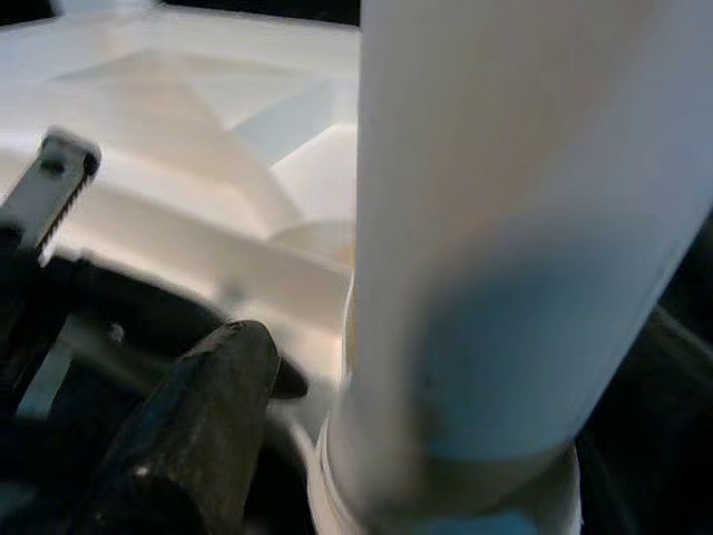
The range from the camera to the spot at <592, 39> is 1.4 inches.
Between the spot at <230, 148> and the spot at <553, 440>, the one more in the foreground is the spot at <553, 440>.
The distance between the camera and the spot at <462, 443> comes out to 2.3 inches.
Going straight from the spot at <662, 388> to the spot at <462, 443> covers 1.0 inches.
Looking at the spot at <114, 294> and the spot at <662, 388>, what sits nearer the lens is the spot at <662, 388>.
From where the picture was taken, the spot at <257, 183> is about 9.2 inches away.
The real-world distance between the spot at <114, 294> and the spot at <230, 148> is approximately 6.1 inches.
